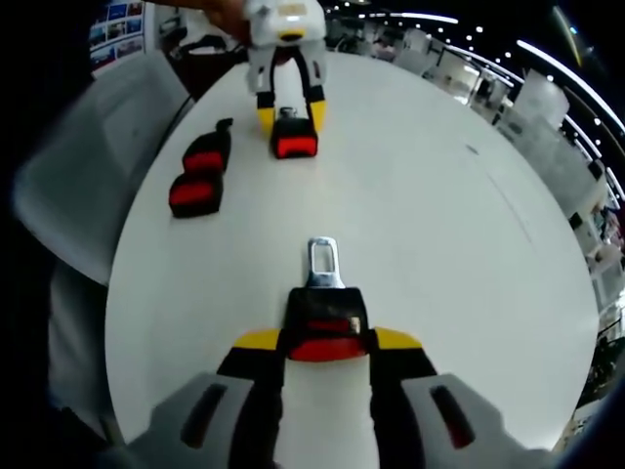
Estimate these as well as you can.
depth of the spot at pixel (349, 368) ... 121 mm
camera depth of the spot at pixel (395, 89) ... 518 mm
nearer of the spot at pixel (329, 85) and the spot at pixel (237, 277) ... the spot at pixel (237, 277)
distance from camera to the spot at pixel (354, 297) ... 126 mm
